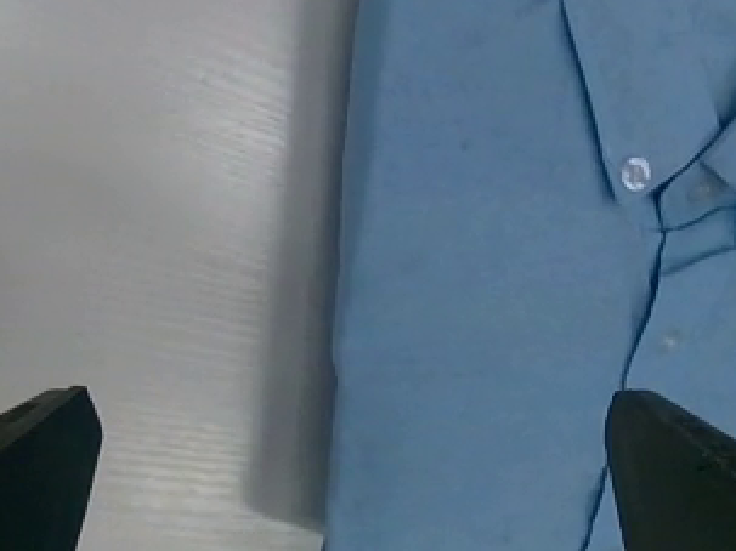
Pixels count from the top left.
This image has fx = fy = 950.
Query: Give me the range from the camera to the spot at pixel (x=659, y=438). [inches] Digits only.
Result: 4.8
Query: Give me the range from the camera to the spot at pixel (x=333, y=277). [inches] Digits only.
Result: 13.0
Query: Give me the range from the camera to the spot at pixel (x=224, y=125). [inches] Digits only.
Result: 11.9
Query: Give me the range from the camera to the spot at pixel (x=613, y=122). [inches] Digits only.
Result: 12.8
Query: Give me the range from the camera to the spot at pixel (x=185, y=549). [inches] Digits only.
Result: 12.8
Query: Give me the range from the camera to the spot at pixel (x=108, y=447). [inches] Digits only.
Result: 12.1
